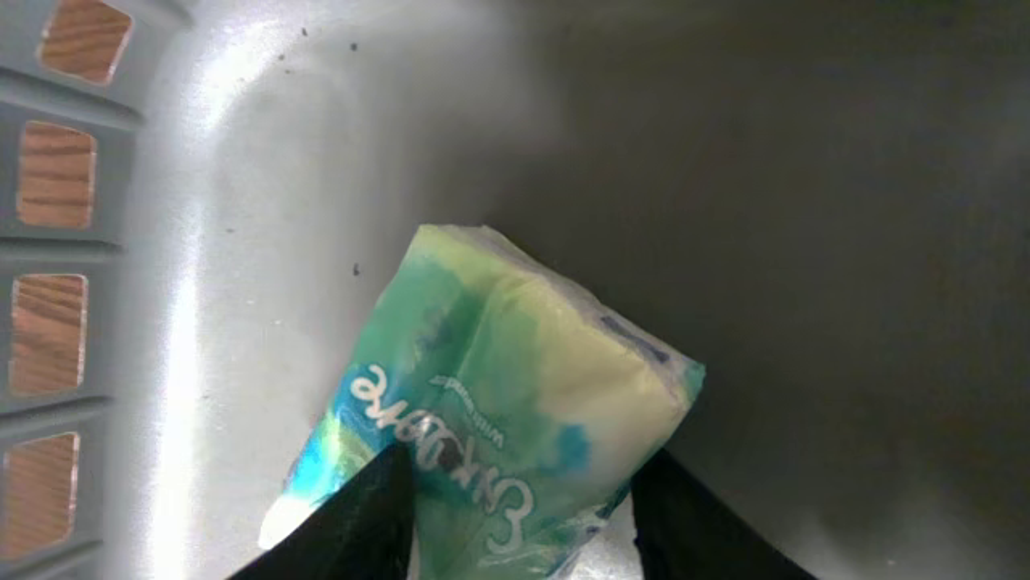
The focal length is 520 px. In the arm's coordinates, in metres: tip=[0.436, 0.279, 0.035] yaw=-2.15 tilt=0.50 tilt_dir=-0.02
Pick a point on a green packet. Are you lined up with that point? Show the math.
Green packet: pixel (515, 387)
Spot straight below the gripper: (513, 475)
Error right in the picture: about 0.005 m
Error up in the picture: about 0.021 m
Picture right, in the arm's axes = (cos(yaw), sin(yaw)) = (cos(-2.15), sin(-2.15)) = (-0.547, -0.837)
Picture up, in the arm's axes = (-sin(yaw), cos(yaw)) = (0.837, -0.547)
Move = error right * picture right + error up * picture up = 0.005 * (-0.547, -0.837) + 0.021 * (0.837, -0.547) = (0.015, -0.016) m
New position = tip + move = (0.436, 0.279) + (0.015, -0.016) = (0.451, 0.263) m
Distance to move = sqrt(0.015^2 + (-0.016)^2) = 0.022 m
Lined up (within 0.02 m)? 0.022 >= 0.02, so no
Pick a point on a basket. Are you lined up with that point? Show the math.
Basket: pixel (242, 192)
Spot straight below the gripper: (513, 475)
Error right in the picture: about -0.067 m
Error up in the picture: about 0.054 m
Picture right, in the arm's axes = (cos(yaw), sin(yaw)) = (cos(-2.15), sin(-2.15)) = (-0.547, -0.837)
Picture up, in the arm's axes = (-sin(yaw), cos(yaw)) = (0.837, -0.547)
Move = error right * picture right + error up * picture up = -0.067 * (-0.547, -0.837) + 0.054 * (0.837, -0.547) = (0.082, 0.027) m
New position = tip + move = (0.436, 0.279) + (0.082, 0.027) = (0.518, 0.306) m
Distance to move = sqrt(0.082^2 + 0.027^2) = 0.086 m
Lined up (within 0.02 m)? 0.086 >= 0.02, so no
